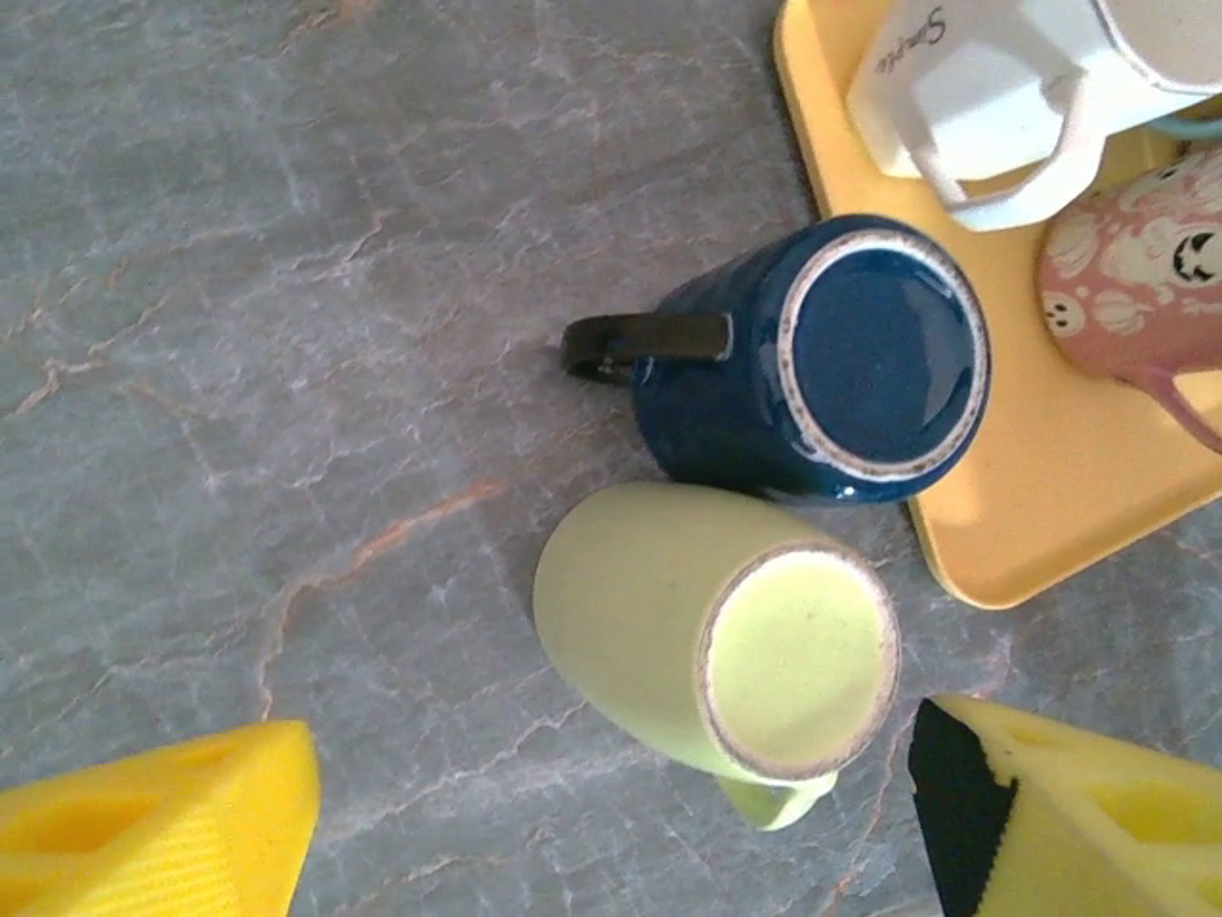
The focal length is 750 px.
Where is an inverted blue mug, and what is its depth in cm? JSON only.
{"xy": [841, 363], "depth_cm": 20.6}
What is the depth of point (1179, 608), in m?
0.36
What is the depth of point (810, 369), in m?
0.20
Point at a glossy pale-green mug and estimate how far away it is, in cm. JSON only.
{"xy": [669, 623], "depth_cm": 17.8}
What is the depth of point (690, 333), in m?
0.21
